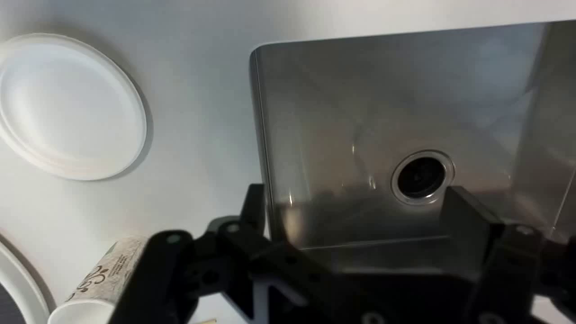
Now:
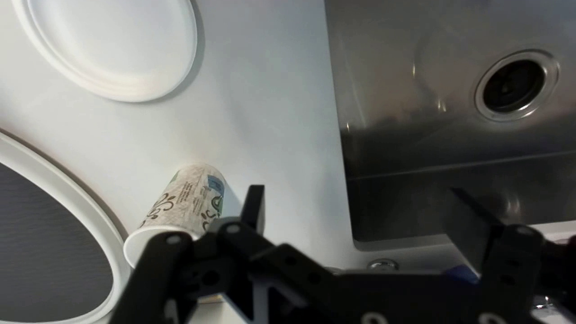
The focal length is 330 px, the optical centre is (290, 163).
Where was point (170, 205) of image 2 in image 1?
[101, 278]
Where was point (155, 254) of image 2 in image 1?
on the gripper
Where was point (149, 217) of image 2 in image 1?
[79, 289]
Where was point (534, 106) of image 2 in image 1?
[437, 195]
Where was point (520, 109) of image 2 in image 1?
[427, 196]
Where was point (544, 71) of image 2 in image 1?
[444, 168]
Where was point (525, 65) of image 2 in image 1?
[430, 161]
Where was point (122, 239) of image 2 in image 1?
[49, 310]
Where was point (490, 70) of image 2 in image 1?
[402, 163]
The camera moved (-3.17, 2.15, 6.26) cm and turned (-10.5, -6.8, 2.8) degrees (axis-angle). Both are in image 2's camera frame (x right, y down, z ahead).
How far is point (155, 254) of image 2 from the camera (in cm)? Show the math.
In image 1: it moves with the camera, so can't triangulate
Estimated depth ≈ 10.0 cm
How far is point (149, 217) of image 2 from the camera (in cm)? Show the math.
In image 1: (79, 289)
Lens distortion: small
Corrected for the turn = (79, 289) rotated by (10.5, 6.8, -2.8) degrees = (144, 226)
Disparity in y = 226 - 217 = 9 px, too small to triangulate
Estimated depth ≈ 31.6 cm
